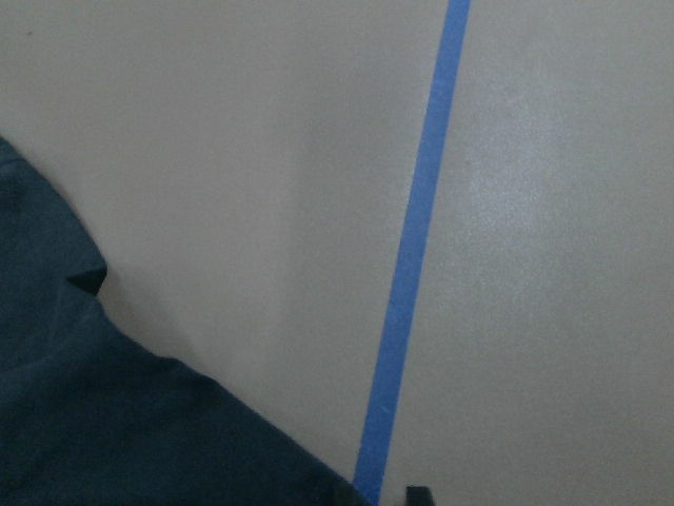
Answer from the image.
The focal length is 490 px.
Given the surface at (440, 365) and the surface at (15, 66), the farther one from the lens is the surface at (15, 66).
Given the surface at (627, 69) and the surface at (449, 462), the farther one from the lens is the surface at (627, 69).
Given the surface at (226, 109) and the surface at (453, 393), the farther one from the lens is the surface at (226, 109).
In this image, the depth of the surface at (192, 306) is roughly 19.6 centimeters.
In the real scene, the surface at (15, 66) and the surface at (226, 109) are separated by 12.1 centimeters, point to point.
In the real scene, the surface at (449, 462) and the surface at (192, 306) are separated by 11.3 centimeters, point to point.
